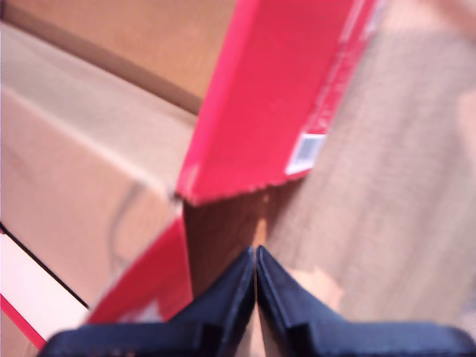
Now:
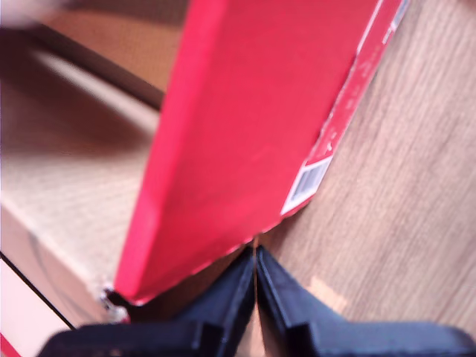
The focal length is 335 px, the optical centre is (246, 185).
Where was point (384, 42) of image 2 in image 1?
[360, 41]
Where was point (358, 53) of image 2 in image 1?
[338, 46]
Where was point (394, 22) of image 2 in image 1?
[367, 26]
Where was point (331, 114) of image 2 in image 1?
[318, 95]
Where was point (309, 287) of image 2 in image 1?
[299, 250]
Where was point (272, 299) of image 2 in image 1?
on the gripper
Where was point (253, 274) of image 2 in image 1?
on the gripper
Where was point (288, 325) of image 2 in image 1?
on the gripper
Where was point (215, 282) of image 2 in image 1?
on the gripper
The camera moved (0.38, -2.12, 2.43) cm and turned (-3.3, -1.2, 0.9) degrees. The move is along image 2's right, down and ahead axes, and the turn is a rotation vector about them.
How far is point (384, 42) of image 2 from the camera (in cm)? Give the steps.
In image 1: (360, 41)
Lens distortion: small
Without the rotation = (360, 41) rotated by (3.3, 1.2, -0.9) degrees = (369, 14)
Shift in y = 14 - 42 = -28 px
Pixels from centre = 14 - 185 = -171 px
Depth = (focal length * move down - pixels from centre * move ahead) / shift = (335 * (-2.12) - (-171) * 2.43) / (-28) = (-710.2 - (-415.53)) / (-28) = -294.67 / (-28) = 10.5 cm
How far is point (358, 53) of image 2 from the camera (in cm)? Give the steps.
In image 1: (338, 46)
Lens distortion: small
Without the rotation = (338, 46) rotated by (3.3, 1.2, -0.9) degrees = (346, 20)
Shift in y = 20 - 53 = -33 px
Pixels from centre = 20 - 185 = -165 px
Depth = (focal length * move down - pixels from centre * move ahead) / shift = (335 * (-2.12) - (-165) * 2.43) / (-33) = (-710.2 - (-400.95)) / (-33) = -309.25 / (-33) = 9.4 cm
